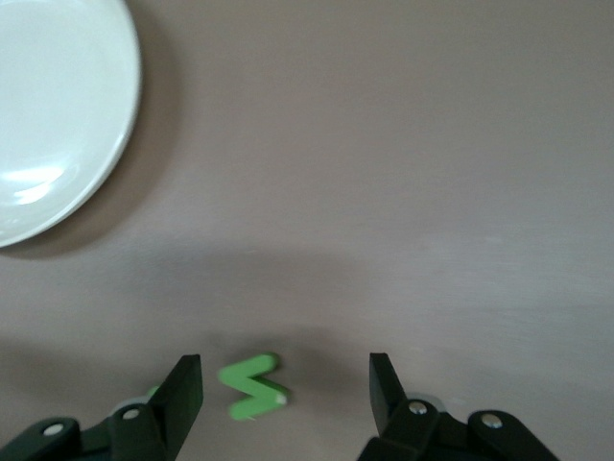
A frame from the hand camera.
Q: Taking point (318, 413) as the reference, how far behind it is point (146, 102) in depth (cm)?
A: 4 cm
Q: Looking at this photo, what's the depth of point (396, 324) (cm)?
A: 21 cm
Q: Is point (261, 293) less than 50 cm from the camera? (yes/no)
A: yes
